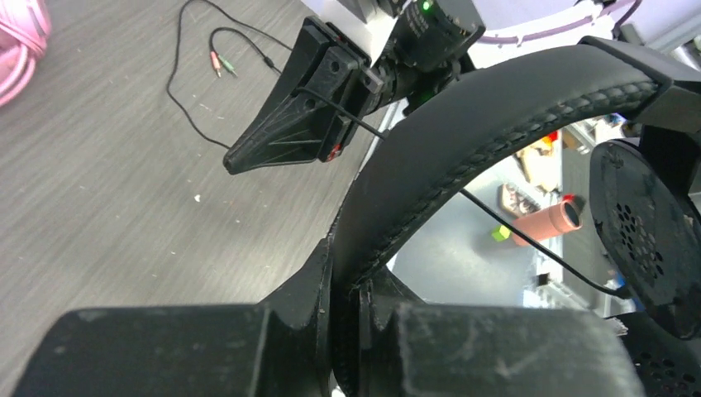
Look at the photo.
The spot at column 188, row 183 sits 49.8 cm from the camera.
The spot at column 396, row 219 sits 8.1 cm from the camera.
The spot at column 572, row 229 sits 74.7 cm from the camera.
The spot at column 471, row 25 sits 28.3 cm from the camera.
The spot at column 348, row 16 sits 25.0 cm from the camera.
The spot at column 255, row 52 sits 65.1 cm from the camera.
